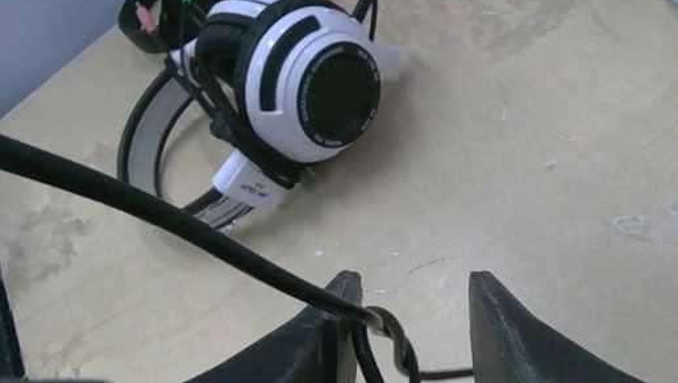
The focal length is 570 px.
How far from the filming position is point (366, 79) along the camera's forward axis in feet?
1.211

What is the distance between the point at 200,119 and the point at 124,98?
0.362 feet

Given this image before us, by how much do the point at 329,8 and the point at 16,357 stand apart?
35.1 centimetres

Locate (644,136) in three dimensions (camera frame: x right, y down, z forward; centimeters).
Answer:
(17.8, -3.3, 31.4)

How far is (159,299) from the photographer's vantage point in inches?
16.67

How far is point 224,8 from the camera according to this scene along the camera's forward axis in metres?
0.385

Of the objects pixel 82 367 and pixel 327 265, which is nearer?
pixel 327 265

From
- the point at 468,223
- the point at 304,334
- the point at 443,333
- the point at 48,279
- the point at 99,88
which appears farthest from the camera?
the point at 99,88

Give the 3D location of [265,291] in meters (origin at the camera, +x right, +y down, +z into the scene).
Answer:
(-0.047, 0.066, 0.384)

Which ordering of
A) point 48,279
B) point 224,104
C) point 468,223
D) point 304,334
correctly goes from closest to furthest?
1. point 304,334
2. point 468,223
3. point 224,104
4. point 48,279

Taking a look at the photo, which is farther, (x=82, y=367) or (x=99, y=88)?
(x=99, y=88)

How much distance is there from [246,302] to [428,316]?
5.05 inches

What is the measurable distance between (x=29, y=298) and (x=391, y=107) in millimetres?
327

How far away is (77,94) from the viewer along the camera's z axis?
61.1cm

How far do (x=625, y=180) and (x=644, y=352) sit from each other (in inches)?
3.88

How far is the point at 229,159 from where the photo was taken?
0.372 metres

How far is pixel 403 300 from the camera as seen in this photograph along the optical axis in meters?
0.334

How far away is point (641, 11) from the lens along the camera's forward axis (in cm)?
35.8

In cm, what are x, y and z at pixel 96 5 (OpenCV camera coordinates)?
(-26.1, -20.2, 67.7)

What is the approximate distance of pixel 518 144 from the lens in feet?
1.151

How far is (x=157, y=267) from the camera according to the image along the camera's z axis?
17.31 inches

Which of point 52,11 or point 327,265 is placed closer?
point 327,265

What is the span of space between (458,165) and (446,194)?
22 mm
